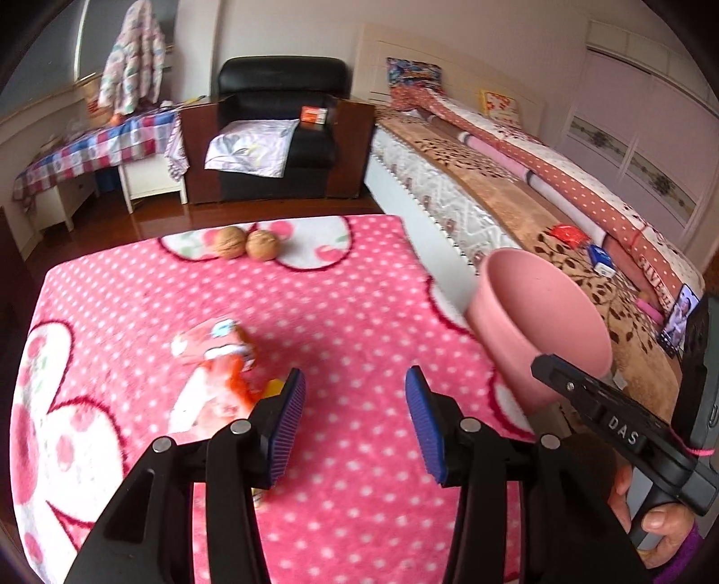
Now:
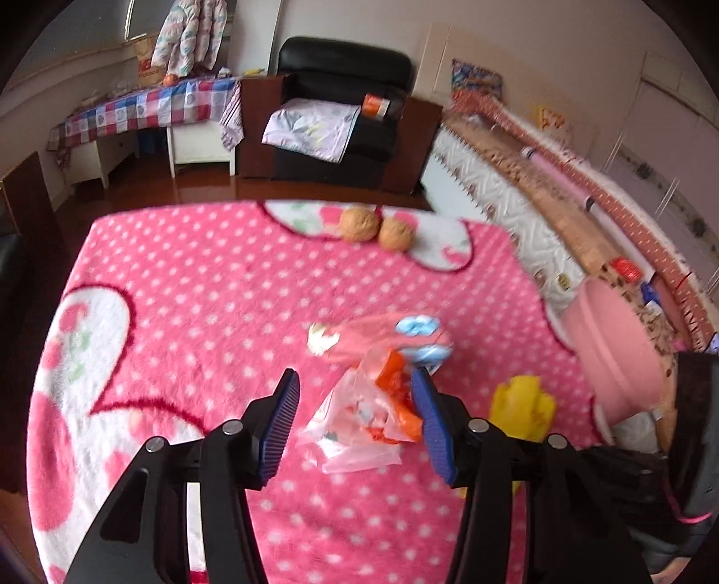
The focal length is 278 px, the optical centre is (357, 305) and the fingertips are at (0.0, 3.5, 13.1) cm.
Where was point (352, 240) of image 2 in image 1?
[226, 257]
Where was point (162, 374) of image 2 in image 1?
[88, 379]
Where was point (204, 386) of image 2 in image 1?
[111, 384]
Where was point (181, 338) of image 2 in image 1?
[100, 353]
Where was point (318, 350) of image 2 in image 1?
[176, 354]
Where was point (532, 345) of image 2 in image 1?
[408, 328]
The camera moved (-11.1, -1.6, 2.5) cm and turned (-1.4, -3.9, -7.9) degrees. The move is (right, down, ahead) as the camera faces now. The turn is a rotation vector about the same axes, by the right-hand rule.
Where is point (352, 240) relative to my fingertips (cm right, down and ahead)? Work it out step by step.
Match in image 1: (226, 257)
Lens distortion: too large to triangulate
Estimated depth: about 25.9 cm
Right of the camera = (x - centre x) * depth / focal length = (352 - 357) * 25.9 / 278 = -0.5 cm
Down from the camera = (y - centre y) * depth / focal length = (240 - 305) * 25.9 / 278 = -6.1 cm
Offset = (right, down, depth) - fingertips = (-0.5, -6.1, 25.9) - (0.0, 3.5, 13.1) = (-0.5, -9.6, 12.8) cm
Between the fingers? no
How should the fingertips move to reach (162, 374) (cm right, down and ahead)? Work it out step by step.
Match in image 1: (88, 379)
Lens distortion: too large to triangulate
Estimated depth: about 14.7 cm
Right of the camera: about -13.0 cm
Down from the camera: about 4.6 cm
Offset = (right, down, depth) - fingertips = (-13.0, 4.6, 14.7) - (0.0, 3.5, 13.1) = (-13.0, 1.1, 1.6) cm
Between the fingers? no
